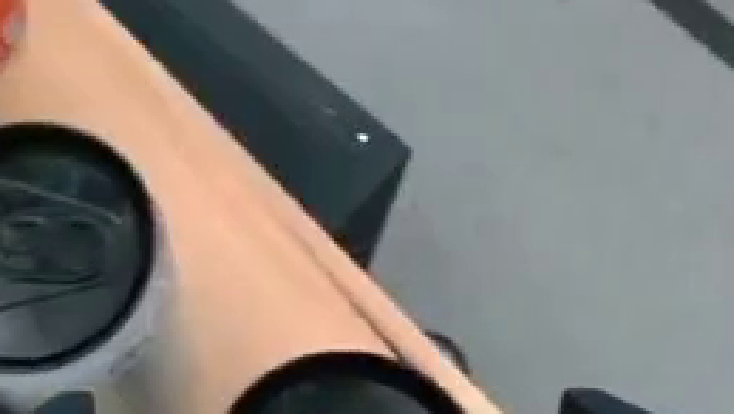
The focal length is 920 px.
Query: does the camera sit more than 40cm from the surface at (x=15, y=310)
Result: No
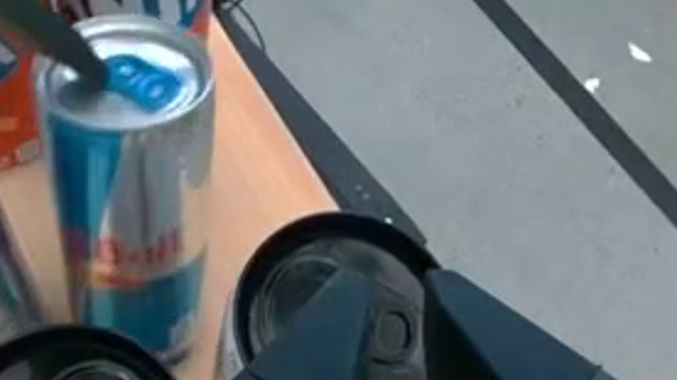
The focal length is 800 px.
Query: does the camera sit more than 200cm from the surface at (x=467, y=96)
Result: No
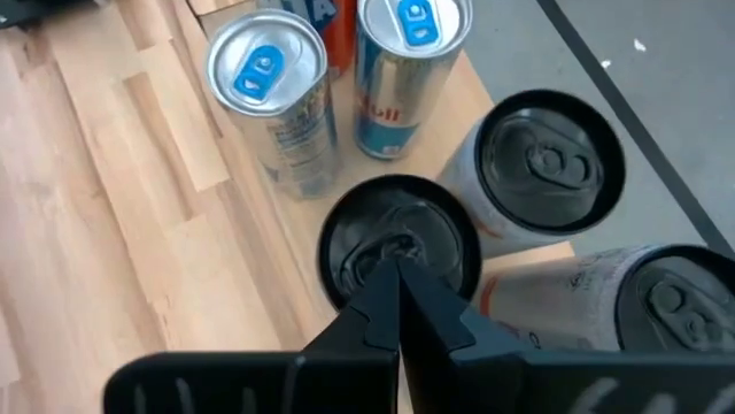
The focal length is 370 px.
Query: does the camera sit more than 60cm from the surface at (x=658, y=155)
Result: Yes
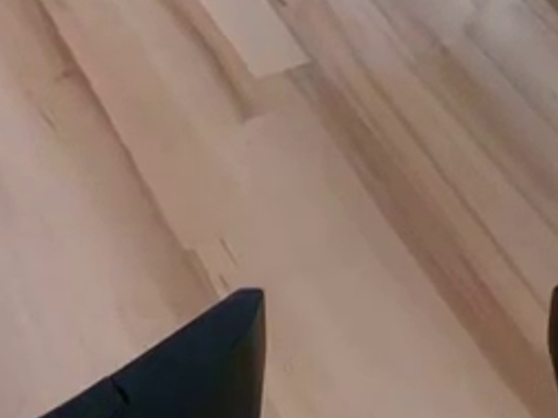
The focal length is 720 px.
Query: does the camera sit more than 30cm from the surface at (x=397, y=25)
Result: Yes
